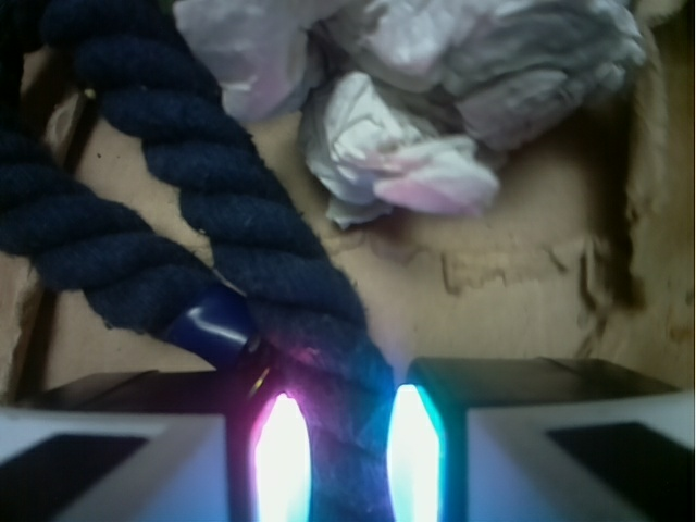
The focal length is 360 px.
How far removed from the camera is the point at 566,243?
59 mm

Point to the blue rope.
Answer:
(227, 234)
